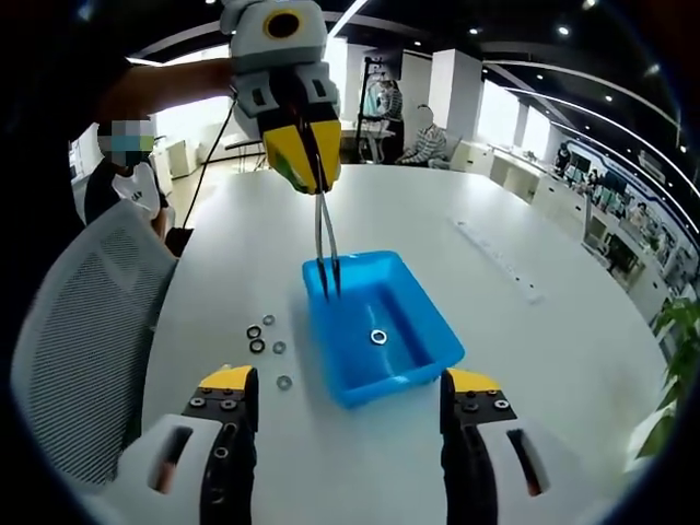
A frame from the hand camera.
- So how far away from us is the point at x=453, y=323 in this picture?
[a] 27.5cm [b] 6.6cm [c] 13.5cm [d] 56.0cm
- [a] 27.5cm
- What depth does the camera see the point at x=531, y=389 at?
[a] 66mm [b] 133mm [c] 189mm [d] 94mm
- [c] 189mm
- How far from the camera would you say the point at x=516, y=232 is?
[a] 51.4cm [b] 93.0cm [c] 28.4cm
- [a] 51.4cm
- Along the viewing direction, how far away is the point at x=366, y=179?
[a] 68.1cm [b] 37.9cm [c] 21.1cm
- [a] 68.1cm
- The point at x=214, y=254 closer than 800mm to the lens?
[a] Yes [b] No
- [a] Yes
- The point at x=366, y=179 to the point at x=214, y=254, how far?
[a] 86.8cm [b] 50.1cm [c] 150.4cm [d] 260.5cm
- [b] 50.1cm
